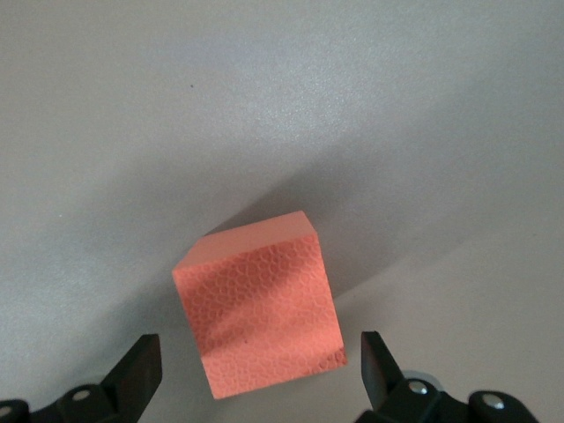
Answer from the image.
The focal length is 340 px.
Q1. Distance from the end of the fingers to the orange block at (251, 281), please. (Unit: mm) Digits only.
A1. 44

